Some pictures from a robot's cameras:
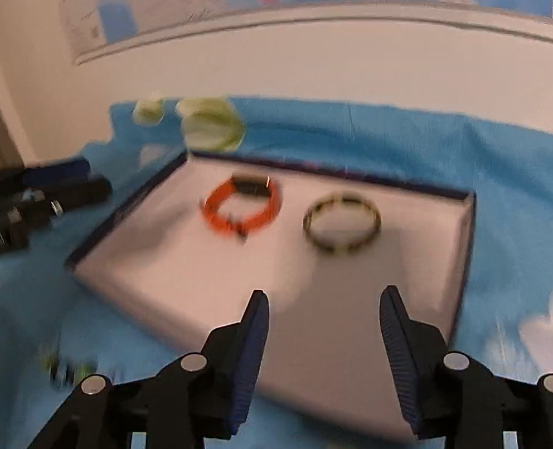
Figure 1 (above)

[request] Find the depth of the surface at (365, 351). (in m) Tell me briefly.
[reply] 0.188 m.
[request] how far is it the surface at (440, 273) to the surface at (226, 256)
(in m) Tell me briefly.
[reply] ~0.163 m
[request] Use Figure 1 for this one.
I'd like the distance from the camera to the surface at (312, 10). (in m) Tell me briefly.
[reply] Roughly 0.297 m.
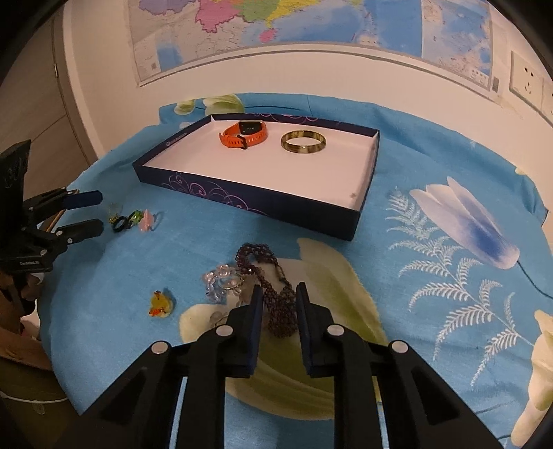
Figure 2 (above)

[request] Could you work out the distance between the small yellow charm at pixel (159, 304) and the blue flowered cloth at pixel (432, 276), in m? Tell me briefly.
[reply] Around 0.203 m, point to point.
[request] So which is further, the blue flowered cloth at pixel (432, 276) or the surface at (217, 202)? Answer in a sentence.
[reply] The surface at (217, 202) is the farther one.
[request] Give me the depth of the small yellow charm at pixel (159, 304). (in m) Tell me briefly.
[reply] About 0.127 m from the camera.
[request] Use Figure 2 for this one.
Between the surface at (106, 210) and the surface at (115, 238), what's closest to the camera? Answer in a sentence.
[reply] The surface at (115, 238) is in front.
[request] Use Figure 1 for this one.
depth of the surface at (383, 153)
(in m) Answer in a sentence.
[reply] That's 0.328 m.
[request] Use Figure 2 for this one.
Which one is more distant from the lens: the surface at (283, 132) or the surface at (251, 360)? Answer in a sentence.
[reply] The surface at (283, 132) is the more distant one.
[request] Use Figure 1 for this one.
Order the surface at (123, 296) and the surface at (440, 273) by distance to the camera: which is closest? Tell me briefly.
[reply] Looks like the surface at (440, 273).
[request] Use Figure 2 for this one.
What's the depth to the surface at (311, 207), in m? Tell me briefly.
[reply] Estimated at 0.151 m.
